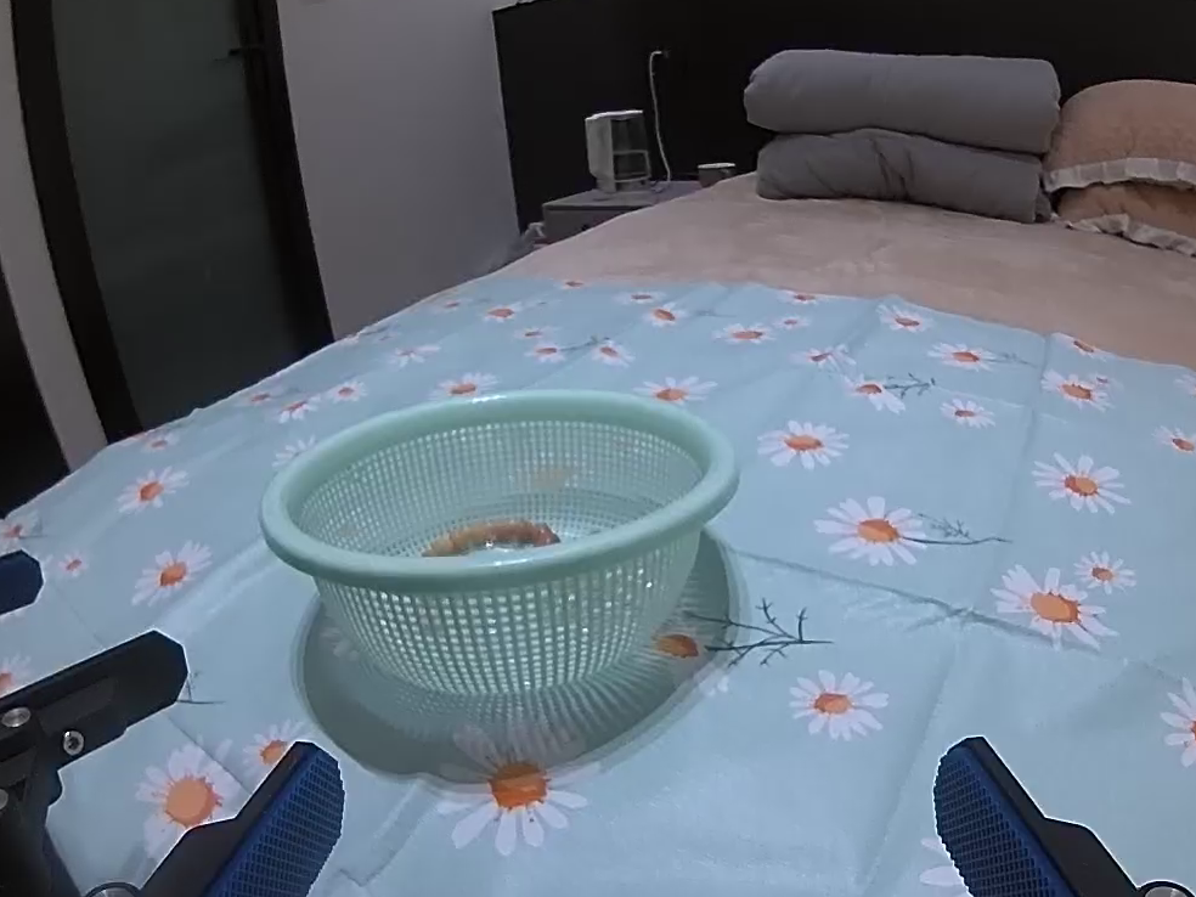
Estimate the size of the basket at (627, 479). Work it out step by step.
Real size ~ 14.6 cm
Edge pixels: (299, 569), (710, 518)
Size in the image = sqrt((710 - 299)**2 + (569 - 518)**2) = 414 px
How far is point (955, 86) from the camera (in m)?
1.125
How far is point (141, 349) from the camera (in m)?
1.411
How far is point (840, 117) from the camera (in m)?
1.257
